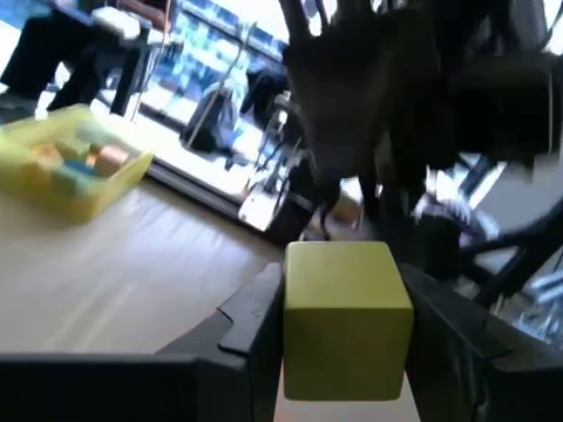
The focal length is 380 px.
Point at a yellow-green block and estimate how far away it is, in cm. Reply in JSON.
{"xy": [347, 304], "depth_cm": 8.4}
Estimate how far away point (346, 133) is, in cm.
12.6
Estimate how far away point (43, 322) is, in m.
0.33
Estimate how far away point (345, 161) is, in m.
0.12
